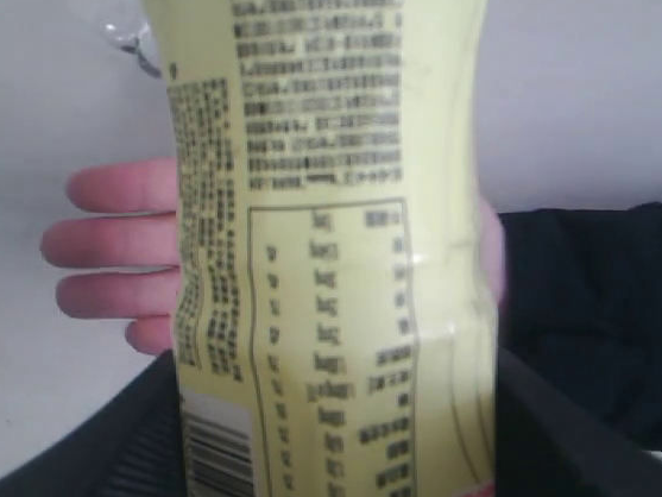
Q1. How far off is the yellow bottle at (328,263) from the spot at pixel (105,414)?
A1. 4.5 centimeters

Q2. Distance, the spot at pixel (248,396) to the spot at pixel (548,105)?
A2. 25.5 centimeters

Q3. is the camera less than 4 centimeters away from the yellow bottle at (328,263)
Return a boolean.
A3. False

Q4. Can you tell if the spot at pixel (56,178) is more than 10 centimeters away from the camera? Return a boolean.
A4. True

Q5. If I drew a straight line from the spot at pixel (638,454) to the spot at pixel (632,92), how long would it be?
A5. 25.7 centimeters

